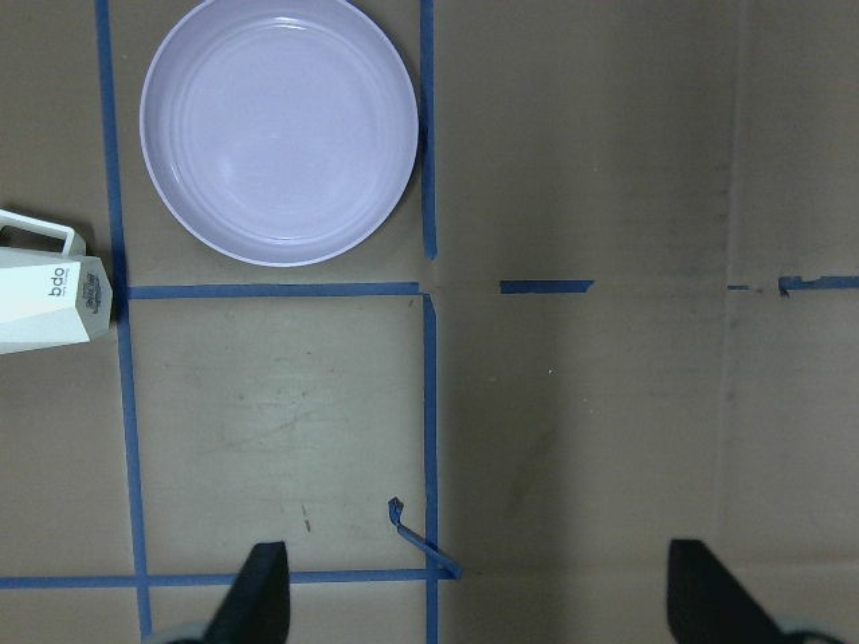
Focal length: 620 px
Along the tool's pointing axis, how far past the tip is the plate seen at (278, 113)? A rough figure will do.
Looks like 13 inches.
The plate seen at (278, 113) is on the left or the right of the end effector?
Left for the plate seen at (278, 113).
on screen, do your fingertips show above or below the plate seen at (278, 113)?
In the picture, the fingertips are below the plate seen at (278, 113).
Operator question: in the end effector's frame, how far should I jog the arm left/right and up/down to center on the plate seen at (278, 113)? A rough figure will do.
It's 5 inches to the left and 7 inches up.
